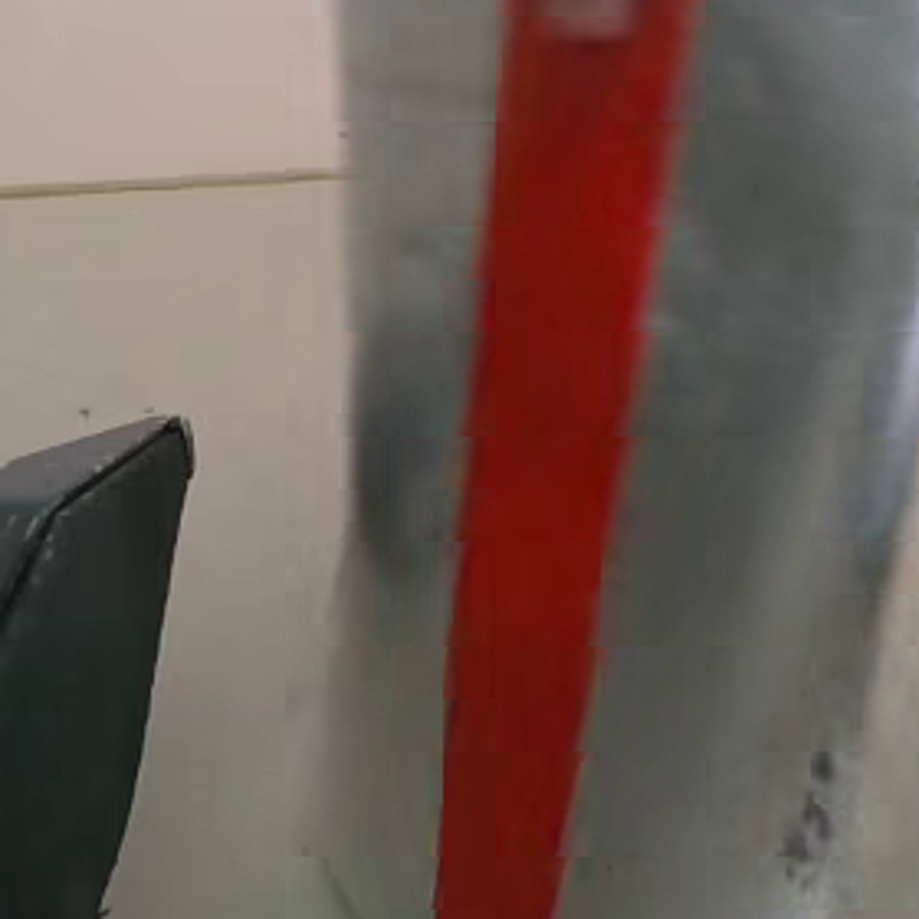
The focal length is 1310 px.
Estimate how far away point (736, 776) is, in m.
0.099
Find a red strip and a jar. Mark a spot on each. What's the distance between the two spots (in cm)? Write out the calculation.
Red strip: at (553, 448), depth ≈ 8.3 cm
Jar: at (756, 251), depth ≈ 7.5 cm
Offset across the image ≈ 1.6 cm
Depth offset = 8.3 − 7.5 = 0.8 cm
Total distance = √(offset across the image² + depth offset²) = √(1.6² + 0.8²) = 1.8 cm
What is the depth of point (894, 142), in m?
0.074
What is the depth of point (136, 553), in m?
0.090
